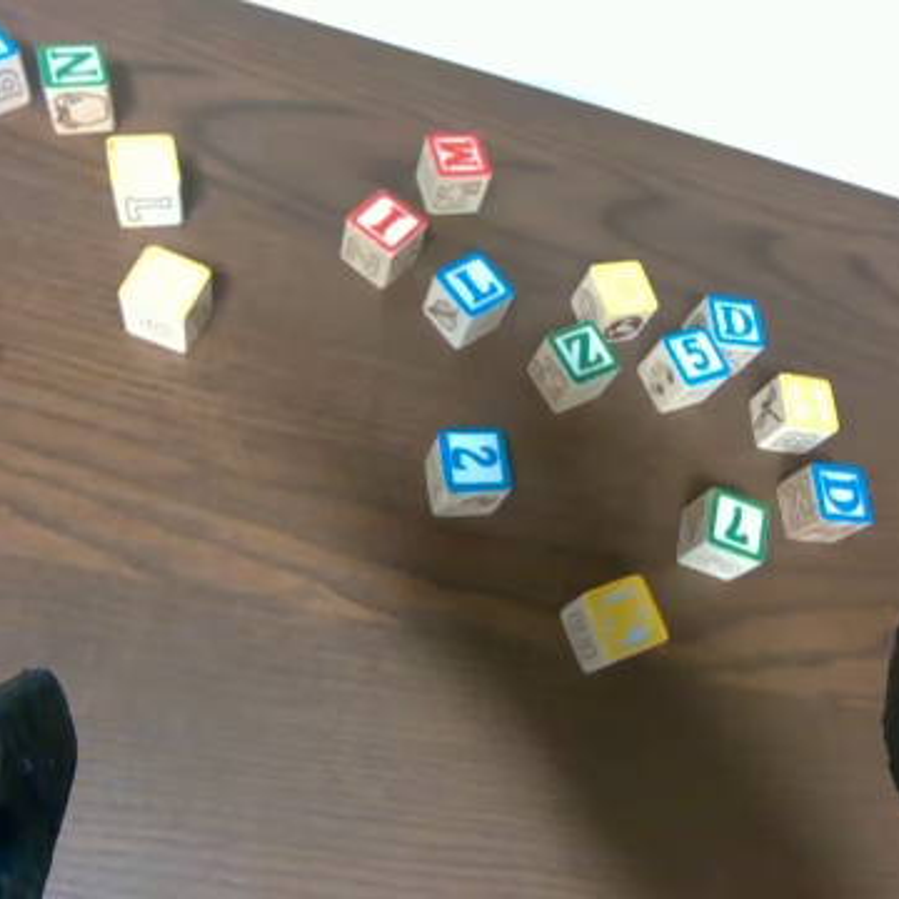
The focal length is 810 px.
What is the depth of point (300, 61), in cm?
47.3
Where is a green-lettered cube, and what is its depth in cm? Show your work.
Position in the image: (722, 533)
Edge pixels: (711, 575), (739, 493)
Apparent size = √((739 − 711)² + (575 − 493)²) = 87 px
Real size ≈ 4.2 cm
Distance from the camera = focal length × real size ÷ apparent size = 810 × 4.2 ÷ 87 = 39.1 cm
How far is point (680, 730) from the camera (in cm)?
36.0
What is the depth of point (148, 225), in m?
0.397
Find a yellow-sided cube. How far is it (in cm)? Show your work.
Position in the image: (613, 623)
Edge pixels: (569, 640), (655, 605)
Apparent size = √((655 − 569)² + (640 − 605)²) = 93 px
Real size ≈ 4.0 cm
Distance from the camera = focal length × real size ÷ apparent size = 810 × 4.0 ÷ 93 = 34.8 cm
